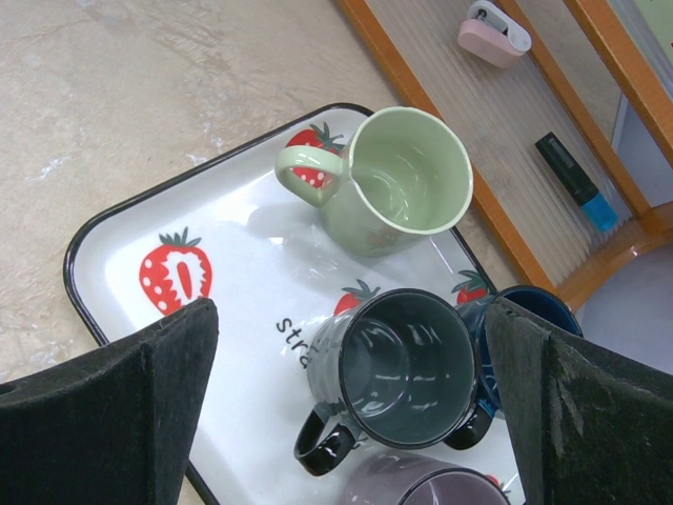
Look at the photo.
**ok so pixel column 227, row 160 and pixel column 588, row 210, which one is further away from the camera in this shot
Answer in a sentence.**
That's pixel column 588, row 210.

**ok so pixel column 264, row 302 and pixel column 551, row 69, which one is further away from the camera in this shot
Answer in a sentence.**
That's pixel column 551, row 69.

**Give me the depth of pixel column 338, row 77. Answer in a sentence.**
I'd estimate 39.7 cm.

**Could you estimate how far pixel column 277, row 93 is from the camera? Answer in a sentence.**
It's about 37.5 cm away.

**For this image, determine the depth of pixel column 367, row 79. Answer in a sentence.**
I'd estimate 40.6 cm.

**In the actual world, pixel column 367, row 79 is how far from pixel column 277, row 93? Tell me briefly.**
Around 8.5 cm, point to point.

